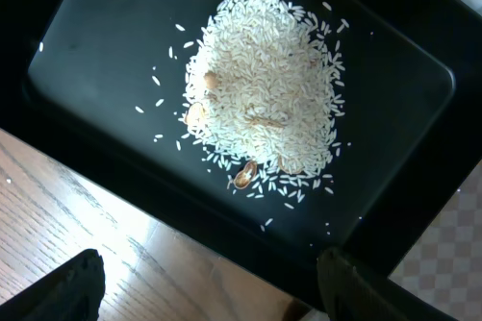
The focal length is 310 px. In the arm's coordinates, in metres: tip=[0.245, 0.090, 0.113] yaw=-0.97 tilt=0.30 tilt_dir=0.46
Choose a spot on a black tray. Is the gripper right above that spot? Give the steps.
Black tray: pixel (430, 59)
Where the gripper would land: (200, 175)
Offset right in the picture ≈ 0.151 m
Offset up in the picture ≈ 0.079 m
Picture right, in the arm's axes = (cos(yaw), sin(yaw)) = (cos(-0.97), sin(-0.97)) = (0.565, -0.825)
Picture up, in the arm's axes = (-sin(yaw), cos(yaw)) = (0.825, 0.565)
Move = offset right × picture right + offset up × picture up = 0.151 × (0.565, -0.825) + 0.079 × (0.825, 0.565) = (0.150, -0.080) m
New position = tip + move = (0.245, 0.090) + (0.150, -0.080) = (0.395, 0.010) m
Distance to move = √(0.150² + (-0.080)²) = 0.170 m
Lined up (within 0.02 m)? 0.170 ≥ 0.02, so no
